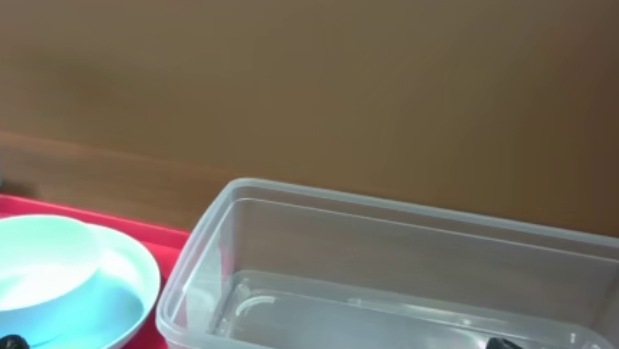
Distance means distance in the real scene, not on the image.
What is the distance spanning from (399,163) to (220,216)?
0.348 m

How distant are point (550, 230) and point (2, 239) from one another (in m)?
0.443

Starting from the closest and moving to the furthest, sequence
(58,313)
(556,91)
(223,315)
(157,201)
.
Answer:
(58,313) → (223,315) → (157,201) → (556,91)

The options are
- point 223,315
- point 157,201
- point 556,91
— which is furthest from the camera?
point 556,91

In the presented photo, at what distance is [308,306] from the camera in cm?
39.1

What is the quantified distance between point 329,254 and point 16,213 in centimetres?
31.8

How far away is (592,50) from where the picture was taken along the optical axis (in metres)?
0.546

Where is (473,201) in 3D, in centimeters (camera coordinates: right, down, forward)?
(20.9, 3.6, 62.9)

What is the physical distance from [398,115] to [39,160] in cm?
46.3

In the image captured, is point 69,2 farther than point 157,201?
Yes

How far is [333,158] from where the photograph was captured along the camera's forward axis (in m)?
0.622

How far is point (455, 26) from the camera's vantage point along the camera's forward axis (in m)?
0.546

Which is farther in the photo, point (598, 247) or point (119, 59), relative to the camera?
point (119, 59)

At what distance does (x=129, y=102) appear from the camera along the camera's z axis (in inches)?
24.16

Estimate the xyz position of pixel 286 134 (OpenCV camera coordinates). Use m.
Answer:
(-0.032, -0.052, 0.613)

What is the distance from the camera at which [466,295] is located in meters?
0.398

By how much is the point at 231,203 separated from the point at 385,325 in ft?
0.534

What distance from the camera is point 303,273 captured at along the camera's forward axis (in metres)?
0.407

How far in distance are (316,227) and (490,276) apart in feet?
0.469

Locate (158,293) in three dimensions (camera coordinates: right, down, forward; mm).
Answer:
(-115, 91, 342)

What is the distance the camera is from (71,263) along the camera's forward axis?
1.245ft

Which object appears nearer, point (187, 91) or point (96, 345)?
point (96, 345)

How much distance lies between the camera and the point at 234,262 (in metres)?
0.398
